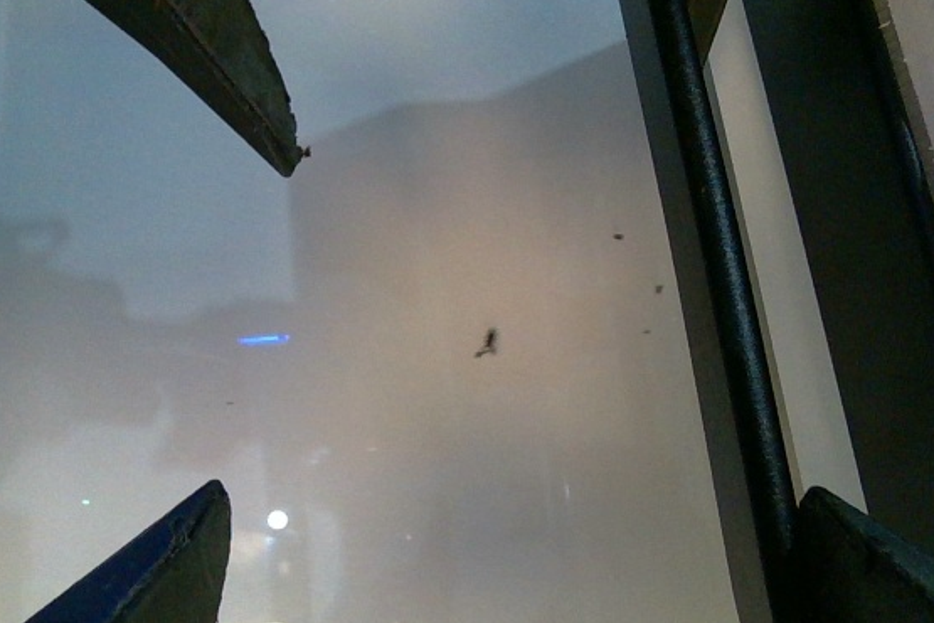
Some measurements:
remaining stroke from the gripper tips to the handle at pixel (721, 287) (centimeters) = 1.5
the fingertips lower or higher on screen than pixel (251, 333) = lower
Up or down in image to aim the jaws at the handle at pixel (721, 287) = up
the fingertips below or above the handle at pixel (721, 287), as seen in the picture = below
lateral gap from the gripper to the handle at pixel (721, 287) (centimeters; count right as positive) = 3.2
